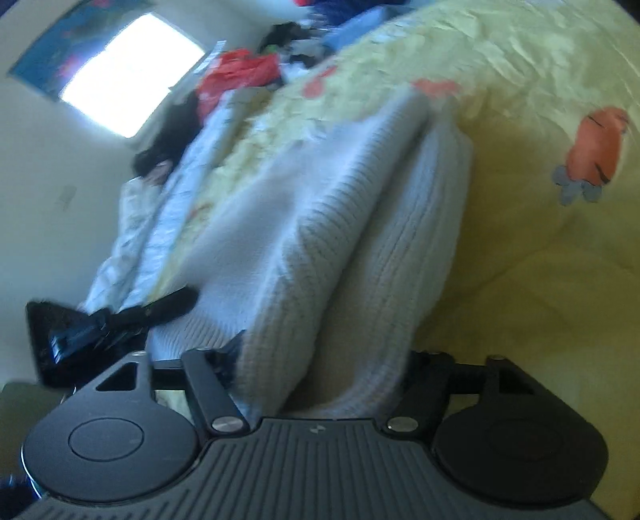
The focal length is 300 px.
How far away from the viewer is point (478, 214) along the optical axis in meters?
0.163

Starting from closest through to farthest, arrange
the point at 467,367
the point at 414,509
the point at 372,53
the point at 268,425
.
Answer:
the point at 414,509 → the point at 268,425 → the point at 467,367 → the point at 372,53

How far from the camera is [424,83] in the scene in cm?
27.2

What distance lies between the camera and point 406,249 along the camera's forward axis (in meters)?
0.107

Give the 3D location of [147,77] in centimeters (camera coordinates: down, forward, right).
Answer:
(-149.4, 170.4, -133.1)

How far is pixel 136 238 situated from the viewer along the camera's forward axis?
68.5 centimetres

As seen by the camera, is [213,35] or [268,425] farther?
[213,35]

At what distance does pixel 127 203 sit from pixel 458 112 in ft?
3.201

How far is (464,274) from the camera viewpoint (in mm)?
156

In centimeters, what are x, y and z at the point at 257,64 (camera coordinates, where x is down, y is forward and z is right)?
(-70.6, 84.6, -20.7)

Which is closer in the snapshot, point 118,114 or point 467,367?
point 467,367

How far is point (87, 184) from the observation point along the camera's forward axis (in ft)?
5.152

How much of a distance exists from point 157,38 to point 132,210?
6.691ft

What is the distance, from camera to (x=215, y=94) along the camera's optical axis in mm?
892

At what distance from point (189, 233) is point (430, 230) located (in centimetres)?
59.5

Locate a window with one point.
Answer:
(129, 67)

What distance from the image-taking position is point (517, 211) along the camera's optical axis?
146 millimetres

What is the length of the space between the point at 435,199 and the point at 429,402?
0.081 metres
